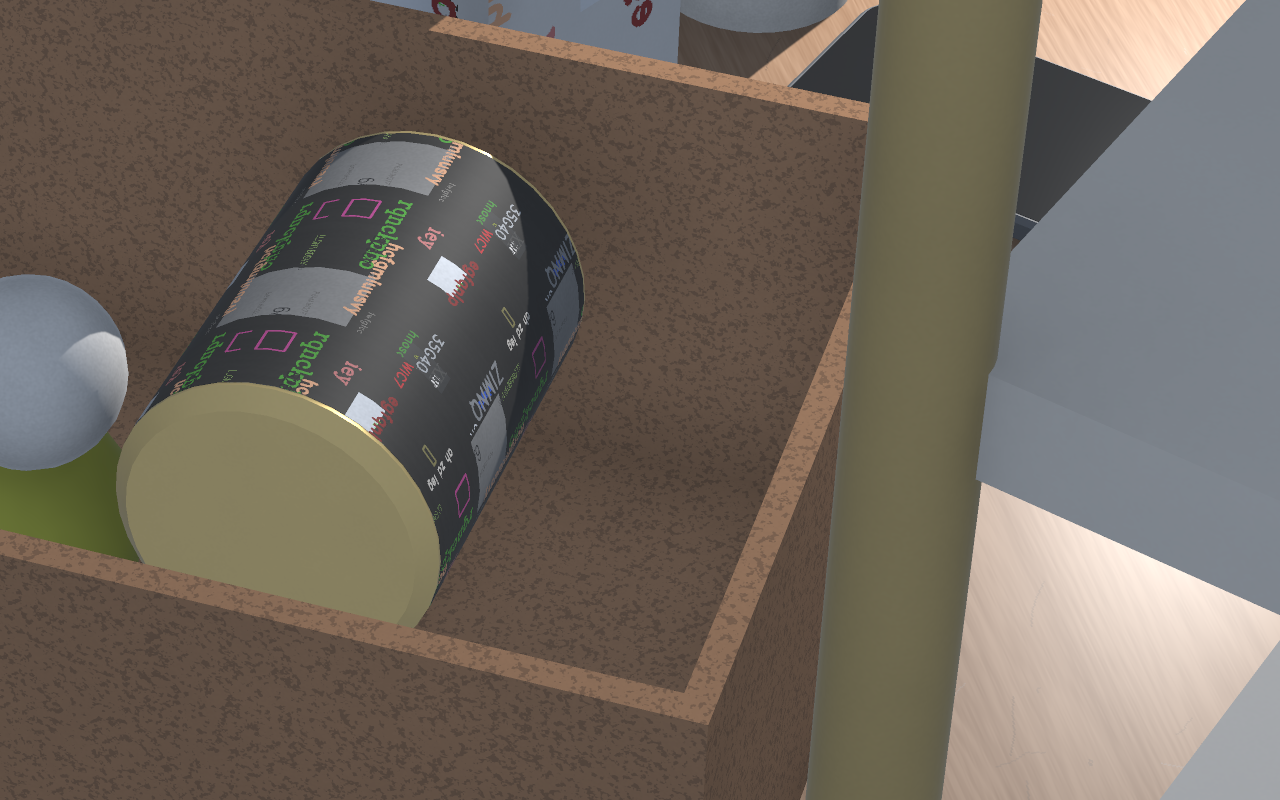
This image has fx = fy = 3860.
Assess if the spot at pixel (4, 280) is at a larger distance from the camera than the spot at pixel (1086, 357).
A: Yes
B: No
A
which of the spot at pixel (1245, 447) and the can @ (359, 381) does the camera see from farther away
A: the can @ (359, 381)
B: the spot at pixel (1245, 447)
A
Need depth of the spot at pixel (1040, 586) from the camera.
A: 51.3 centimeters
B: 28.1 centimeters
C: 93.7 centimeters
C
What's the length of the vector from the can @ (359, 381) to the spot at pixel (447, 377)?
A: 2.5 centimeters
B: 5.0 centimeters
A
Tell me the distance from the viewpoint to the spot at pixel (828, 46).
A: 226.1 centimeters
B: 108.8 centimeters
B
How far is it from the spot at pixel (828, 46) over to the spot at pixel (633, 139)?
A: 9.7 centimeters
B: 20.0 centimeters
B
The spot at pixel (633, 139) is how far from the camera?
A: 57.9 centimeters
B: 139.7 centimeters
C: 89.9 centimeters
C
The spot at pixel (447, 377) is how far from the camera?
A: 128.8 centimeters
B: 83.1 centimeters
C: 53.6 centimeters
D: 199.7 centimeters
B
